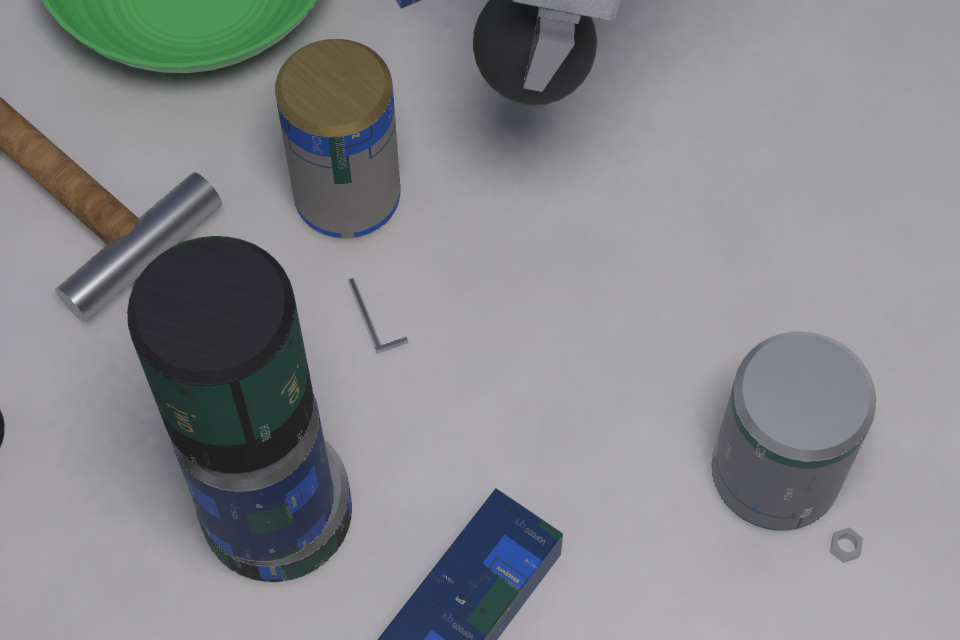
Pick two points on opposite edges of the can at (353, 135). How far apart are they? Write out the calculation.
Physical size ≈ 6.4 cm
Edge pixels: (285, 147), (395, 129)
Apparent size = √((395 − 285)² + (147 − 129)²) = 111 px
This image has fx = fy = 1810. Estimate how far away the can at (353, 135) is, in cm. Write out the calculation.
Distance from the camera = focal length × physical size / apparent size = 1810 × 6.4 / 111 = 104.4 cm
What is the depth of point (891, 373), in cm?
106.3
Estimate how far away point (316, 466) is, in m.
0.910
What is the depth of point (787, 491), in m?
0.961
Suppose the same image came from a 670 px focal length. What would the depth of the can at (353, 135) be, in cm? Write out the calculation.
Distance from the camera = focal length × physical size / apparent size = 670 × 6.4 / 111 = 38.6 cm
